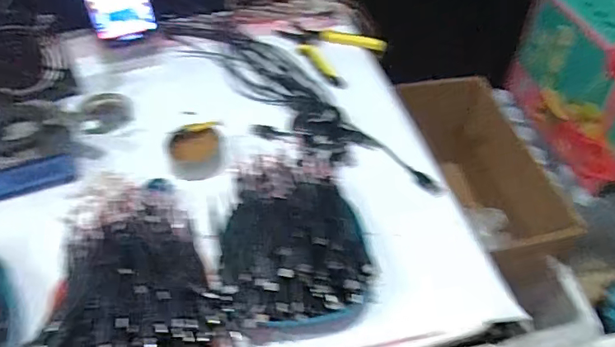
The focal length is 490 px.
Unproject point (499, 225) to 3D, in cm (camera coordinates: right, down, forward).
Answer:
(34.7, 9.5, 88.6)

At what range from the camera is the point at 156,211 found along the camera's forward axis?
0.46m

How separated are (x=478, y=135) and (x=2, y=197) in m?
0.76

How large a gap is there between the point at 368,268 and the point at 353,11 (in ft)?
1.56

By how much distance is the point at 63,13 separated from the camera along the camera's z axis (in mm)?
729

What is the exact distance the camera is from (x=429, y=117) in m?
1.06

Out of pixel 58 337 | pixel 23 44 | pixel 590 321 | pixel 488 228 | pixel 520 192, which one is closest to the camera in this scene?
pixel 58 337

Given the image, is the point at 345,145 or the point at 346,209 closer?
the point at 346,209

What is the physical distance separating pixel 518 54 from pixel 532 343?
593 mm

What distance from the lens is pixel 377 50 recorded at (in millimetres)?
698

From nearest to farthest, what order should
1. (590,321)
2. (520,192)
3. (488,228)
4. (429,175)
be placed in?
(429,175) → (590,321) → (520,192) → (488,228)

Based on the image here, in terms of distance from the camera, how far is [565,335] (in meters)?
0.72

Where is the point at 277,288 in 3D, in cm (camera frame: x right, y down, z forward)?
(-2.5, 9.4, 40.0)

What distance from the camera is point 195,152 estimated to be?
1.819ft

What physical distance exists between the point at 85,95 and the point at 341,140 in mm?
336

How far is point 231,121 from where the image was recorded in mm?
616

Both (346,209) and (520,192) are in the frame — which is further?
(520,192)

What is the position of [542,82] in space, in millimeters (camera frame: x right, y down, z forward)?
(452, -175, 942)

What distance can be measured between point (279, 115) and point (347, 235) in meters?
0.23

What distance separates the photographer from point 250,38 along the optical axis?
0.73m

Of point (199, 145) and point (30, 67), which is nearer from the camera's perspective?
point (199, 145)

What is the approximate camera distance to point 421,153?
22.24 inches

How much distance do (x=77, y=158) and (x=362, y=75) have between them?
0.37 m
